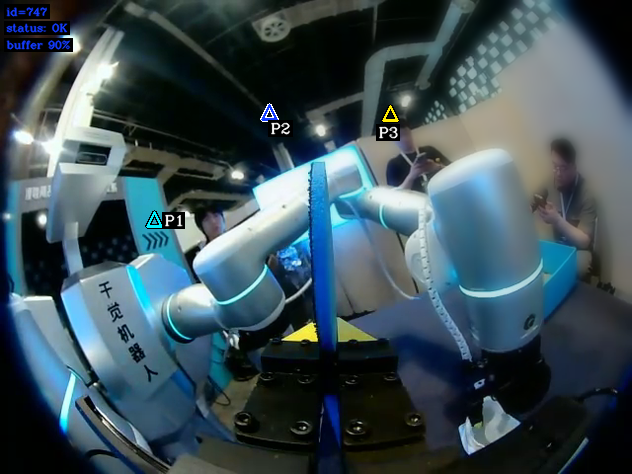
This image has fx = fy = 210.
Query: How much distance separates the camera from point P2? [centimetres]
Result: 392 cm
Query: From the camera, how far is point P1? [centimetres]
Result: 181 cm
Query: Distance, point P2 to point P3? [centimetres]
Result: 334 cm
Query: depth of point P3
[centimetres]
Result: 491 cm
